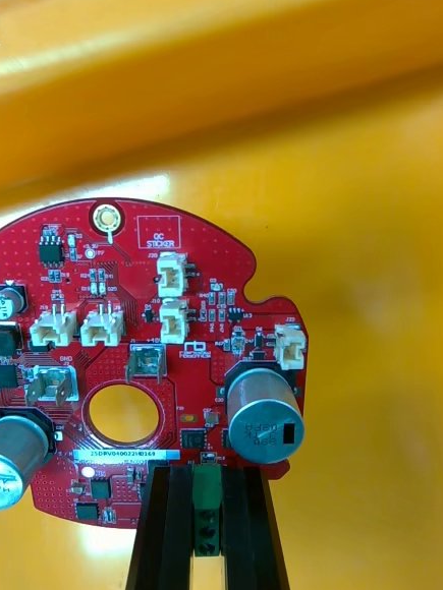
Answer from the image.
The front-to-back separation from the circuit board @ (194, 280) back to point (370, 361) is 2.3 in.
